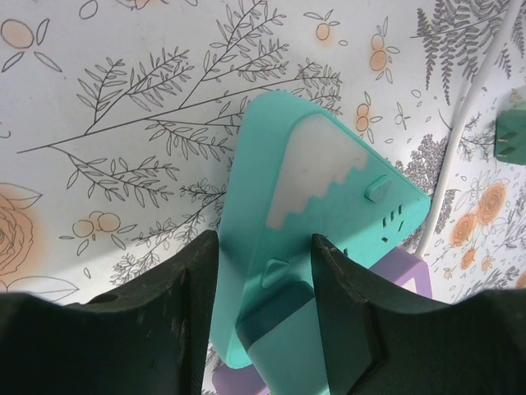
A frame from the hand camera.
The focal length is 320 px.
> If the two objects were slid sideways until they lined up along the camera's line of sight, which would be blocked from view, the purple strip at pixel (x=401, y=265) or the teal socket strip at pixel (x=320, y=190)?
(a) the teal socket strip
(b) the purple strip
(b) the purple strip
> If a scanner read this picture from top to bottom, which of the purple strip at pixel (x=401, y=265) or the teal socket strip at pixel (x=320, y=190) would get scanned first?
(a) the purple strip
(b) the teal socket strip
(b) the teal socket strip
> If the purple strip at pixel (x=401, y=265) and the teal socket strip at pixel (x=320, y=190) traded places, would the purple strip at pixel (x=401, y=265) then be on the right or left of the teal socket strip at pixel (x=320, y=190) in the photo?
(a) left
(b) right
(a) left
> If this picture were projected onto a translucent screen, which side would the purple strip at pixel (x=401, y=265) be on for someone watching from behind it: right or left?
(a) right
(b) left
(b) left
> Scanning this photo from top to bottom, which do you reach first, the purple strip at pixel (x=401, y=265) or the teal socket strip at pixel (x=320, y=190)?
(a) the purple strip
(b) the teal socket strip
(b) the teal socket strip
> Should the photographer's focus distance for the teal socket strip at pixel (x=320, y=190) be set farther or nearer compared with that for the purple strip at pixel (x=401, y=265)?
(a) farther
(b) nearer
(b) nearer
